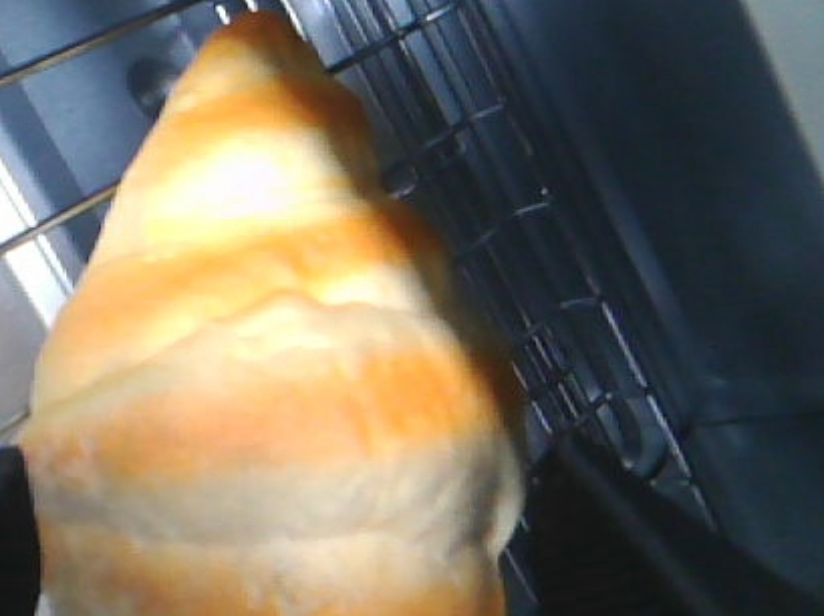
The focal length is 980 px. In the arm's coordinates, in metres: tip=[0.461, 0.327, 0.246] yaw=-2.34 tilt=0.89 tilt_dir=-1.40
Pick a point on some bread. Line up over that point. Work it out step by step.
Bread: at (275, 468)
Spot straight below the gripper: (299, 514)
Offset right in the picture ≈ -0.006 m
Offset up in the picture ≈ 0.005 m
Picture right, in the arm's axes = (cos(yaw), sin(yaw)) = (cos(-2.34), sin(-2.34)) = (-0.696, -0.718)
Picture up, in the arm's axes = (-sin(yaw), cos(yaw)) = (0.718, -0.696)
Move = offset right × picture right + offset up × picture up = -0.006 × (-0.696, -0.718) + 0.005 × (0.718, -0.696) = (0.008, 0.001) m
New position = tip + move = (0.461, 0.327) + (0.008, 0.001) = (0.469, 0.328) m
Distance to move = √(0.008² + 0.001²) = 0.008 m
Lined up before the move (within 0.02 m)? 0.008 < 0.02, so yes
